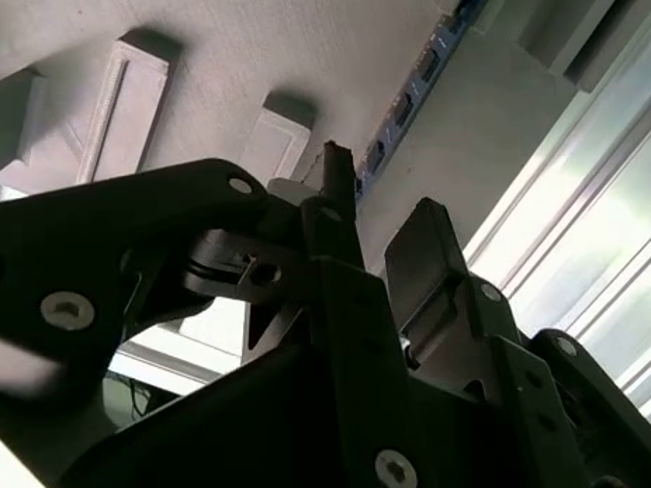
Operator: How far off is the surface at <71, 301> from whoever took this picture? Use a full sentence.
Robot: The surface at <71, 301> is at a depth of 7.1 cm.
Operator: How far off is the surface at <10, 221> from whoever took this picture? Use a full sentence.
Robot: The surface at <10, 221> is at a depth of 7.8 cm.
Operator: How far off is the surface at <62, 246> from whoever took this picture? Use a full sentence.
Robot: The surface at <62, 246> is at a depth of 7.8 cm.
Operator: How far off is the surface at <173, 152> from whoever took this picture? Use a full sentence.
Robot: The surface at <173, 152> is at a depth of 19.5 cm.
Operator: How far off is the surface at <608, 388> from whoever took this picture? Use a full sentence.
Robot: The surface at <608, 388> is at a depth of 11.0 cm.
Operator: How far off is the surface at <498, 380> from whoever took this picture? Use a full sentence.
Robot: The surface at <498, 380> is at a depth of 9.2 cm.
